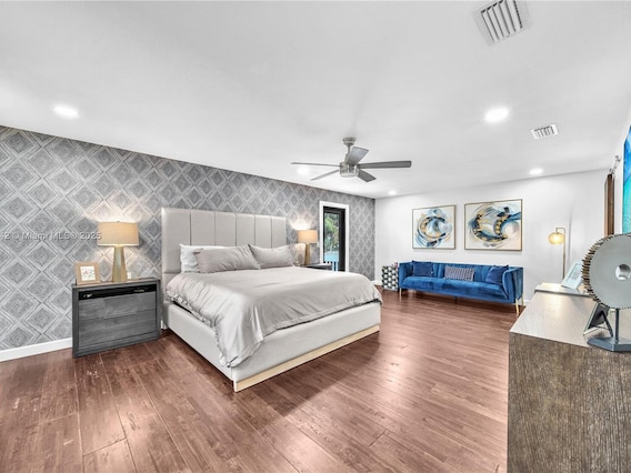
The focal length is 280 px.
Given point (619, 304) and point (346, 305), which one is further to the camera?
point (346, 305)

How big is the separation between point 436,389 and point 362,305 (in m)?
1.33

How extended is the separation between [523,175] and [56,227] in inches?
276

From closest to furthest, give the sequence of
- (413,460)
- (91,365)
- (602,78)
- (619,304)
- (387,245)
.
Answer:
(619,304) < (413,460) < (602,78) < (91,365) < (387,245)

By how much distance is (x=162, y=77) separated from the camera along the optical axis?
80.8 inches

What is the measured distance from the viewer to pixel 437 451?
65.1 inches

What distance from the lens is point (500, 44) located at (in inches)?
66.4

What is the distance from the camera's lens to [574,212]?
4855mm

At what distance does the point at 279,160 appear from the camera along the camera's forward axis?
4.13 m

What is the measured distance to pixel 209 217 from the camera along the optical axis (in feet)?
14.3

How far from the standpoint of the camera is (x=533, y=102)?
2389 mm

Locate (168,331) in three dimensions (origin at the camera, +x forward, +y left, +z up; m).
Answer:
(3.79, 1.98, -1.28)

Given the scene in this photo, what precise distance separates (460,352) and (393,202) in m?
4.76

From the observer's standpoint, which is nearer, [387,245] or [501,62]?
[501,62]

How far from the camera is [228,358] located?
232 cm

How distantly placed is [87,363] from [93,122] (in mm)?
2424

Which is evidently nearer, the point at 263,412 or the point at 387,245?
the point at 263,412

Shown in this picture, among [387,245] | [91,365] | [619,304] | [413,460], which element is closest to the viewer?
[619,304]

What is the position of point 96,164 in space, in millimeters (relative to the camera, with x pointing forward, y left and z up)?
(3481, 2715, 886)

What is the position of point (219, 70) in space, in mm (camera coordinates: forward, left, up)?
(1964, 670, 1156)

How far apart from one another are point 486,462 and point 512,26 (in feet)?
7.85

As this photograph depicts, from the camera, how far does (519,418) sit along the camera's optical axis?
1.11m

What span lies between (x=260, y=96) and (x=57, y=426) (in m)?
2.77
